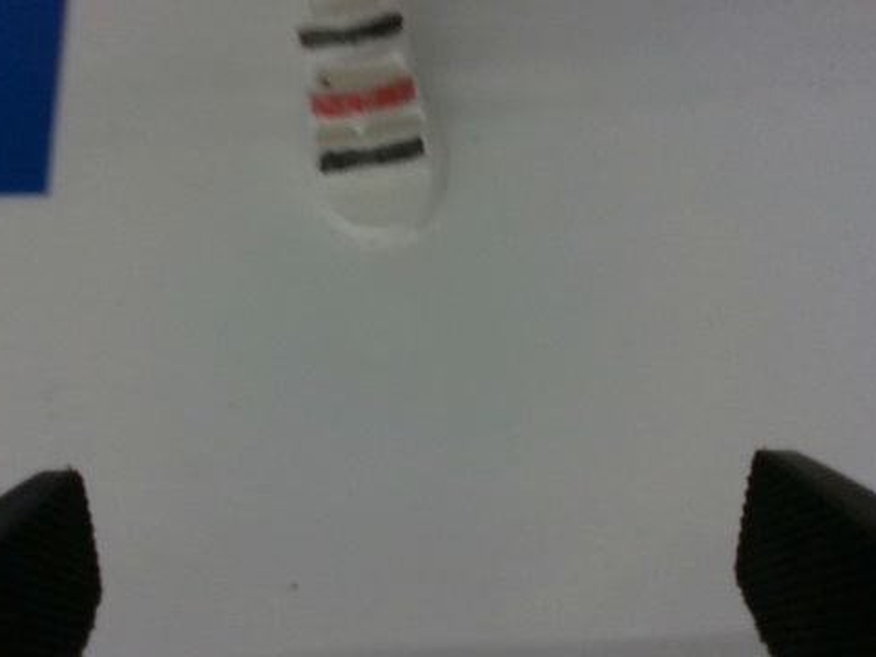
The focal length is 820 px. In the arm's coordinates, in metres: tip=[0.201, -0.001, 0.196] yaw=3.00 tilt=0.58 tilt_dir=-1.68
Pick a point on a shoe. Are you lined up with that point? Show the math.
Shoe: at (373, 128)
Spot straight below the gripper: (416, 537)
Offset right in the image ≈ -0.014 m
Offset up in the image ≈ 0.148 m
Image right, in the arm's axes = (cos(yaw), sin(yaw)) = (cos(3.00), sin(3.00)) = (-0.990, 0.141)
Image up, in the arm's axes = (-sin(yaw), cos(yaw)) = (-0.141, -0.990)
Move = offset right · image right + offset up · image up = -0.014 · (-0.990, 0.141) + 0.148 · (-0.141, -0.990) = (-0.007, -0.148) m
Target = tip + move = (0.201, -0.001) + (-0.007, -0.148) = (0.194, -0.149) m
Distance to move = √((-0.007)² + (-0.148)²) = 0.148 m
Lined up (within 0.02 m)? 0.148 ≥ 0.02, so no
